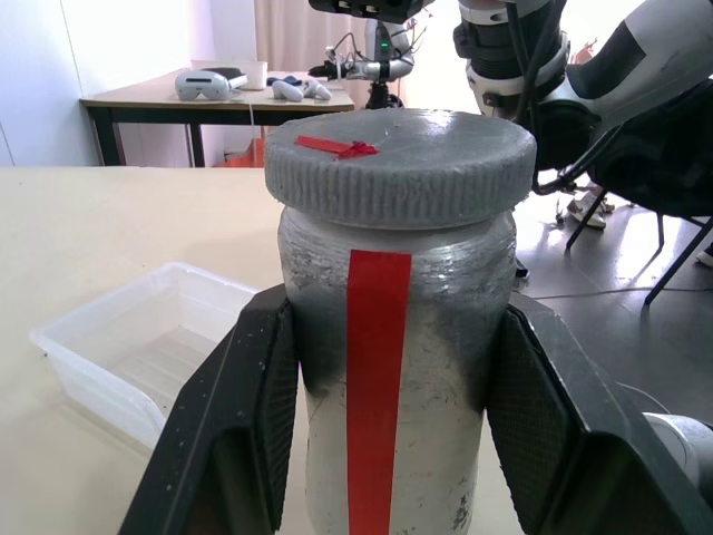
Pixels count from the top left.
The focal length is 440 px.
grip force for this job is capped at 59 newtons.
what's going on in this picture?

a gripper with black fingers is around a silver-grey jar with red tape on it, above a pale table with a clear plastic tub, with robot arms and another table in the background.

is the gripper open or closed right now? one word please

closed

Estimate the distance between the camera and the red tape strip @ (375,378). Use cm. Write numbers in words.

Eight centimetres.

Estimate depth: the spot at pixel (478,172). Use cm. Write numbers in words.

Six centimetres.

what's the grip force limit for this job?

the grip force limit is 59 newtons.

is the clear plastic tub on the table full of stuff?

no, it's empty

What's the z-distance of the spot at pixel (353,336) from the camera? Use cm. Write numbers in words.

Seven centimetres.

